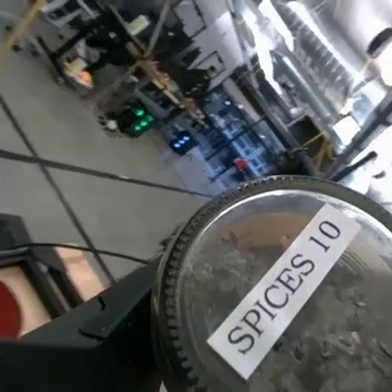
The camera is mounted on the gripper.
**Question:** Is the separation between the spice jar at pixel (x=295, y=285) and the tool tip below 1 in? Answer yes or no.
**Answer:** No

